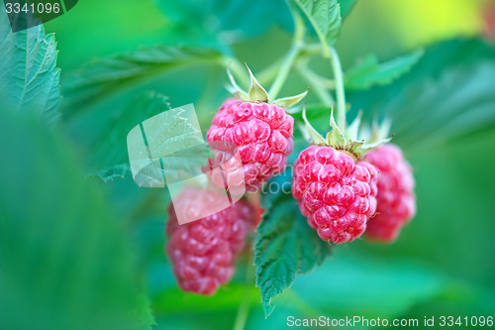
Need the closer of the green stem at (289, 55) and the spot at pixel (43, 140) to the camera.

the spot at pixel (43, 140)

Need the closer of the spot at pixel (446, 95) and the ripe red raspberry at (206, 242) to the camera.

the ripe red raspberry at (206, 242)

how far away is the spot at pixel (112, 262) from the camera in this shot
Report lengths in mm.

137 millimeters

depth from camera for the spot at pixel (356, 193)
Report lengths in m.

0.154 meters

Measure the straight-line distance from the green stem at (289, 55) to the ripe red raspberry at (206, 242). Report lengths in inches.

1.9 inches

